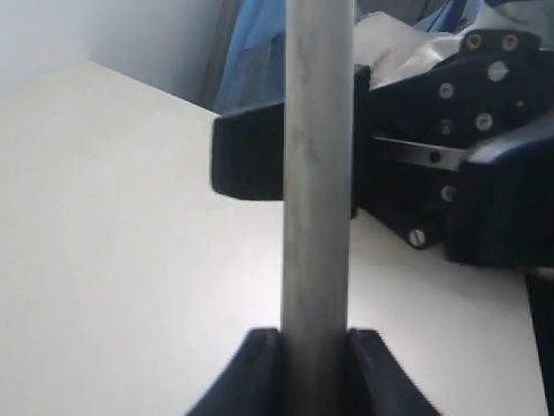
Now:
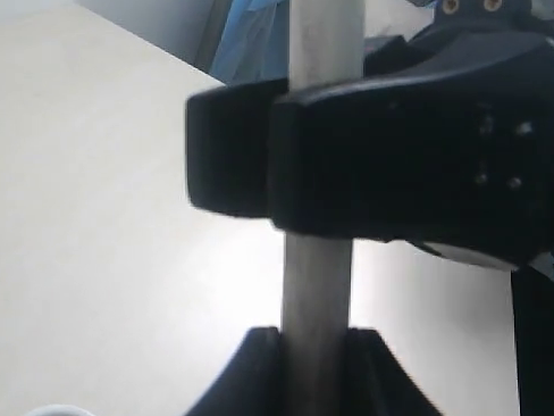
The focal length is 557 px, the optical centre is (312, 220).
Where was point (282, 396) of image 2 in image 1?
on the gripper
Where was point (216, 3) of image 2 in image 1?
[215, 46]
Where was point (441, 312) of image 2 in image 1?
[460, 316]
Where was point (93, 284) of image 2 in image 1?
[136, 319]
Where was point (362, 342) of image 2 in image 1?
on the gripper
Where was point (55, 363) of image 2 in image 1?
[110, 393]
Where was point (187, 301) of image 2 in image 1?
[222, 327]
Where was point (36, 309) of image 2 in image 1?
[88, 346]
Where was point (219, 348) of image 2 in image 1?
hidden
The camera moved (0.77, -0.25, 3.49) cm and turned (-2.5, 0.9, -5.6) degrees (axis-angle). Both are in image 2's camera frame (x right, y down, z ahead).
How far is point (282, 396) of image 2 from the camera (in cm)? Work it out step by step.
Match in image 1: it moves with the camera, so can't triangulate
Estimated depth ~ 10.6 cm
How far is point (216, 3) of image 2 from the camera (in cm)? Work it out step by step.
Match in image 1: (215, 46)
Lens distortion: small
Without the rotation = (215, 46) rotated by (2.5, -0.9, 5.6) degrees = (223, 9)
Shift in x = 223 - 216 = 7 px, too small to triangulate
Estimated depth ~ 113.8 cm
